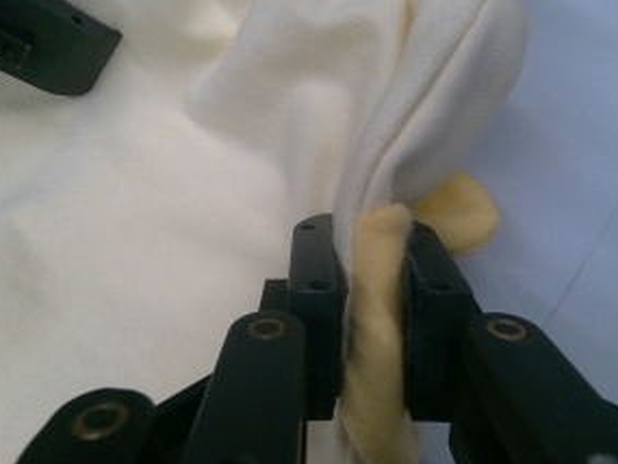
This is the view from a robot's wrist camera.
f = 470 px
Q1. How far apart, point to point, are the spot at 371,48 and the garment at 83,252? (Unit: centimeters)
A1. ~8.0cm.

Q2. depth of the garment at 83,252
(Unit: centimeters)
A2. ~11.2cm.

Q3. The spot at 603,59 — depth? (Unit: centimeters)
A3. ~12.9cm.

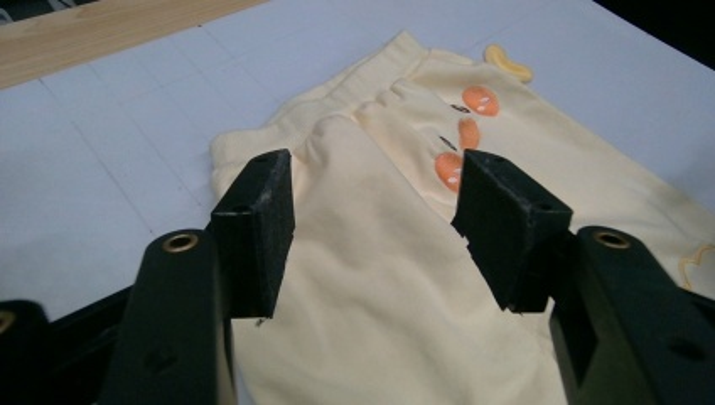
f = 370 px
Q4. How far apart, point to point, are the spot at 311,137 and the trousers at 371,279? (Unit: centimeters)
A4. ~9.2cm.

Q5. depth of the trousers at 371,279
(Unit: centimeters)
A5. ~20.6cm.

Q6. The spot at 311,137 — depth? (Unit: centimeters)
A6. ~22.3cm.

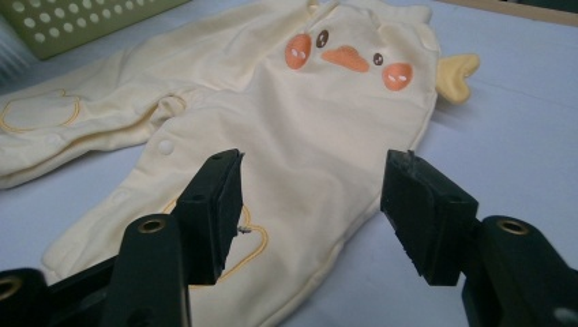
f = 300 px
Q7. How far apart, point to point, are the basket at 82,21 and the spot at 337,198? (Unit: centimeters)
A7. ~34.3cm.

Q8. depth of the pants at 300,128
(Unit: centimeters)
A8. ~22.4cm.

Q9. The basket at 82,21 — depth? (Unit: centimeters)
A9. ~32.3cm.

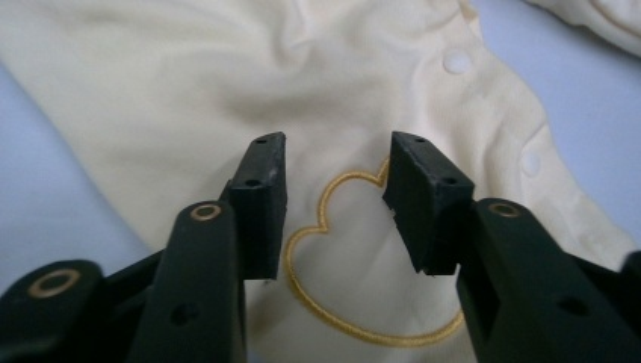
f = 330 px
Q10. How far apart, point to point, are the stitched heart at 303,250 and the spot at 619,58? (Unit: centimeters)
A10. ~16.6cm.

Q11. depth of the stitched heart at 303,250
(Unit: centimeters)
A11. ~11.0cm.

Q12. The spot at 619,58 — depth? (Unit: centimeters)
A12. ~14.7cm.

